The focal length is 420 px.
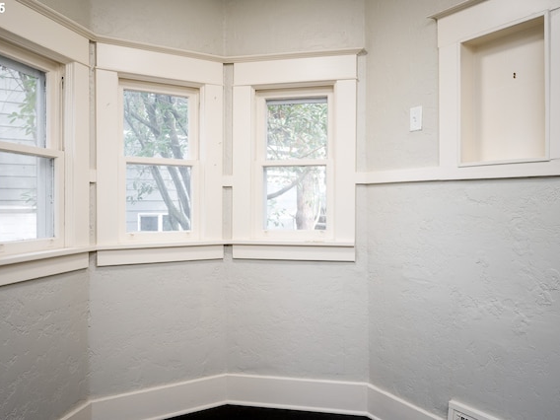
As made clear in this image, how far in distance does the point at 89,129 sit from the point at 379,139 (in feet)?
5.74

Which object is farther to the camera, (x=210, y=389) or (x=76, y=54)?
(x=210, y=389)

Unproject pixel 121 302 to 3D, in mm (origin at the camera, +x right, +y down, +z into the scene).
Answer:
(-970, 565, 2575)

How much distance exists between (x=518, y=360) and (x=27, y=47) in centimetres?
283

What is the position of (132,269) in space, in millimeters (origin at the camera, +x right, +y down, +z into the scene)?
(-915, 370, 2608)

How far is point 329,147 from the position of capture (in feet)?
9.21

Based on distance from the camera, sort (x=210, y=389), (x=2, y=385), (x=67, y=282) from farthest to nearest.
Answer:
1. (x=210, y=389)
2. (x=67, y=282)
3. (x=2, y=385)

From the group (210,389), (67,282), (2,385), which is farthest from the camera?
(210,389)

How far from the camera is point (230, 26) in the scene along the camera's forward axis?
9.42ft

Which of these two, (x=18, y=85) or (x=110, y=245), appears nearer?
(x=18, y=85)

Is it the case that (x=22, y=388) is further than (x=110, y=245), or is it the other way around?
(x=110, y=245)

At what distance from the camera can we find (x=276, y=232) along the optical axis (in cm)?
288

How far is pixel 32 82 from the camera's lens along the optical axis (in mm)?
2233

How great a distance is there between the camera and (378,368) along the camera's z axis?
2.67 meters

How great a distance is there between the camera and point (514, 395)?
198cm

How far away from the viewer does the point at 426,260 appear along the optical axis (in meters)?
2.38

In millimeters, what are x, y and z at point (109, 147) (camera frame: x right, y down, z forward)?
(-1027, -378, 2535)

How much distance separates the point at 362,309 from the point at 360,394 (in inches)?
21.5

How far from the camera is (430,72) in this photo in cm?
234

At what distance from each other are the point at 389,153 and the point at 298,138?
25.1 inches

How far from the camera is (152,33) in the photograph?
2.64 metres

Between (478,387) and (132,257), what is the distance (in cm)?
205

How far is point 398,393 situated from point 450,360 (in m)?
0.46
